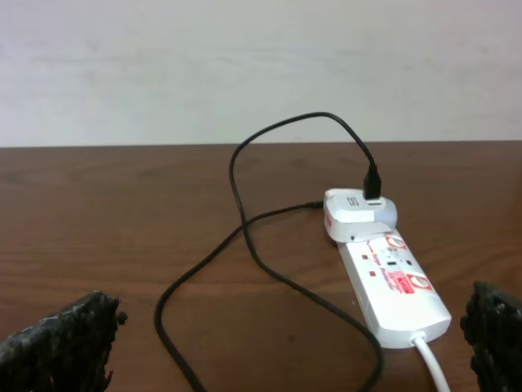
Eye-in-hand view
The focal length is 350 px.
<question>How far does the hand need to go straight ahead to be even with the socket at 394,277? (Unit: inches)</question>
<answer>7.2 in.</answer>
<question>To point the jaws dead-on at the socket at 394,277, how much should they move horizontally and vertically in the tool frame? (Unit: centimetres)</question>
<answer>Right by 9.8 cm / down by 12.5 cm.</answer>
